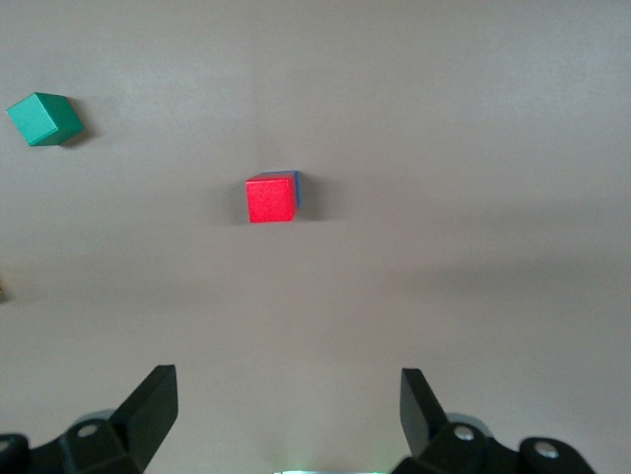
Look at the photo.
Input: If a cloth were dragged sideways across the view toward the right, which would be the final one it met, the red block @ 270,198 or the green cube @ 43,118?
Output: The red block.
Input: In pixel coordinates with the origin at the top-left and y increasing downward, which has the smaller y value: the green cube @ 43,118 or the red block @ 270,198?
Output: The green cube.
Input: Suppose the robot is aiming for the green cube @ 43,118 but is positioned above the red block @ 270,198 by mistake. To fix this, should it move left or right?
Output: Left.
